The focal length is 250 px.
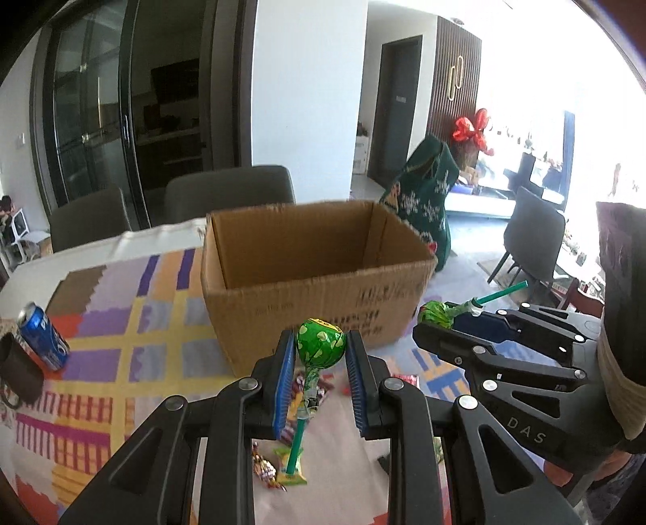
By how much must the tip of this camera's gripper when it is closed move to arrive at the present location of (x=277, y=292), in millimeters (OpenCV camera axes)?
(-34, -20, 68)

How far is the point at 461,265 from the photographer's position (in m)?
0.50

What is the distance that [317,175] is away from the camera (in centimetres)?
138.0

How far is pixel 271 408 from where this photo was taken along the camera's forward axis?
0.230ft

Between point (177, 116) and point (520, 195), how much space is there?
12.175ft

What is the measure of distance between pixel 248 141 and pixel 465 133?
2191 mm

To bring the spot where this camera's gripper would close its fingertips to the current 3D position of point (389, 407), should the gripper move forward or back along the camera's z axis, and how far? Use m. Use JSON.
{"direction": "back", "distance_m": 0.060}

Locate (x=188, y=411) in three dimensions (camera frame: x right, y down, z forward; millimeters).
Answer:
(-43, 45, 64)

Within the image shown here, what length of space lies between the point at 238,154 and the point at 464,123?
223.1 centimetres

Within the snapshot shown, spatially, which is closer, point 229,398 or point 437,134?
point 229,398

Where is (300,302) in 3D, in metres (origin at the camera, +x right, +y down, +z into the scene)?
(-0.017, 0.024, 0.214)

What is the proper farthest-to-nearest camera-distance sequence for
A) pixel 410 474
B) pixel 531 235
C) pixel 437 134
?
pixel 437 134
pixel 531 235
pixel 410 474

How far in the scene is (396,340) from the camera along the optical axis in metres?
0.34

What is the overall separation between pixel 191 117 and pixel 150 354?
3420 millimetres

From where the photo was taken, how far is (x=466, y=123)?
1.87 metres

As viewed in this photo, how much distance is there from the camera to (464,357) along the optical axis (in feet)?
0.37

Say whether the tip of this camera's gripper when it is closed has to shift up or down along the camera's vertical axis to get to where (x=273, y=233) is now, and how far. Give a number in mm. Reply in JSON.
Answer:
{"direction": "up", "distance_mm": 89}

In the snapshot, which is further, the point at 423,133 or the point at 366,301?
the point at 423,133

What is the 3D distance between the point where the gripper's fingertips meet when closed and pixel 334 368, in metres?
0.19

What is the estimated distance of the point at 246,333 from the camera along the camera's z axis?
0.724 feet

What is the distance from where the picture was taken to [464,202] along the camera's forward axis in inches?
86.78

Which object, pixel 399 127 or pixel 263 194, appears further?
pixel 399 127

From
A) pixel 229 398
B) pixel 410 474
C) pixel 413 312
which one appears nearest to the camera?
pixel 410 474

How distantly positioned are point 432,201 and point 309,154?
3.525ft

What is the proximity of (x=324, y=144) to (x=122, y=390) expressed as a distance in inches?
55.00

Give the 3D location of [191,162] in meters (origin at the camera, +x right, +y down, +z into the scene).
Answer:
(-1.630, -1.432, 2.623)

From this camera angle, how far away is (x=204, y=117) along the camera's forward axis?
3.829 feet
